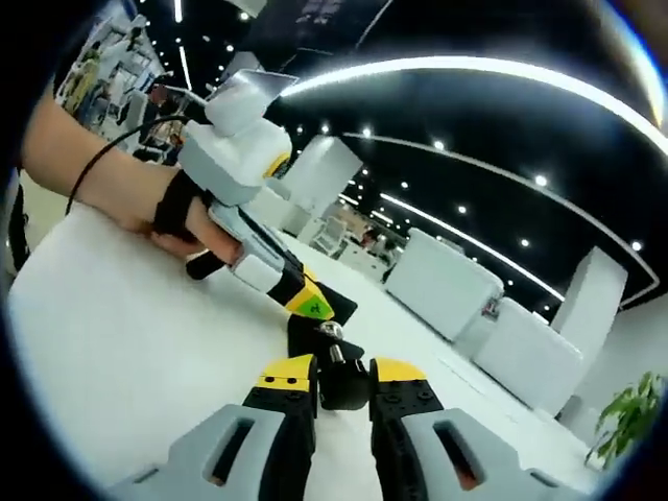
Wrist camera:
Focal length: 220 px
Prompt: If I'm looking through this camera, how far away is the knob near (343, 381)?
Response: ~0.100 m

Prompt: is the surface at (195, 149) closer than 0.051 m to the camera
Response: no

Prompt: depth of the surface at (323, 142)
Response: ~4.655 m

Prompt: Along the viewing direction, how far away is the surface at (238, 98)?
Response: ~0.102 m

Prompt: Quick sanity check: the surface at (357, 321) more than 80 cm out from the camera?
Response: no

